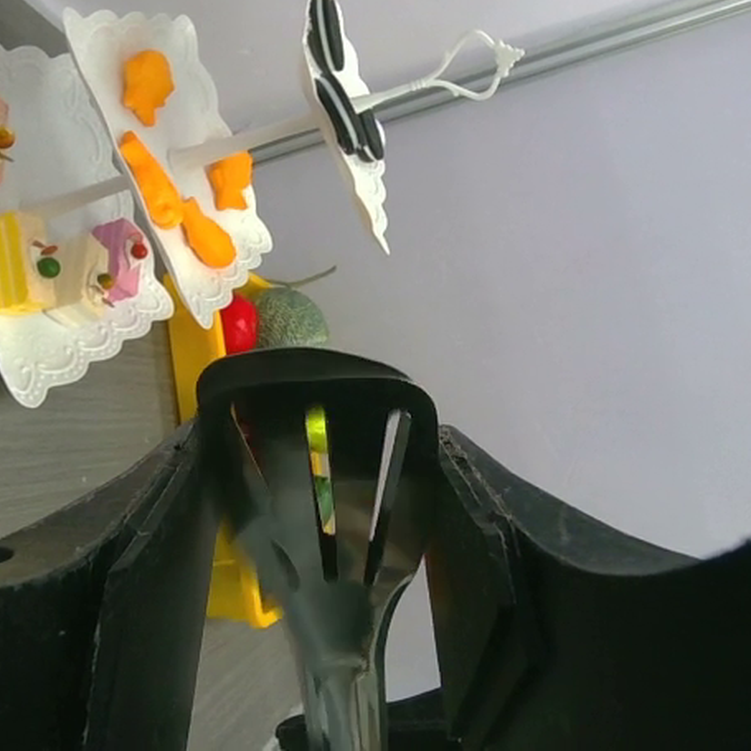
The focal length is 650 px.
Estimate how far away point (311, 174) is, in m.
0.92
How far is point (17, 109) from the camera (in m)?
0.50
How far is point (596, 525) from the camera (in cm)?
8.5
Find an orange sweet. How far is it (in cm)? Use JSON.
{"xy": [146, 73], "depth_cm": 41.6}
